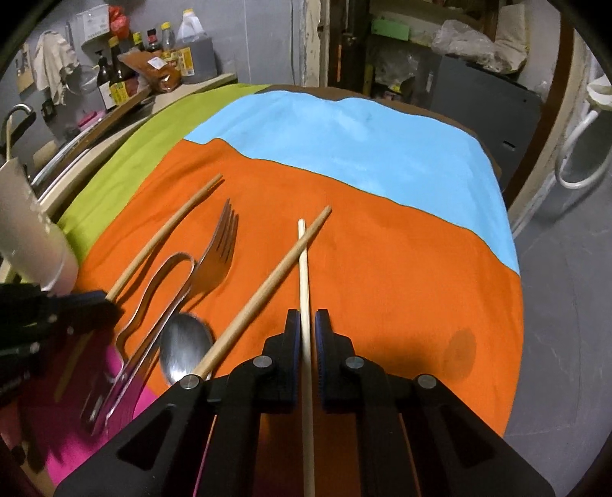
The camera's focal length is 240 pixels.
The picture puts point [173, 248] at a depth of 15cm.
Of point [286, 89] and point [327, 427], the camera is closer to point [327, 427].
The camera is separated from point [213, 257] by 13cm.
Measured from the camera, the farther of point [383, 75] and point [337, 167] is point [383, 75].
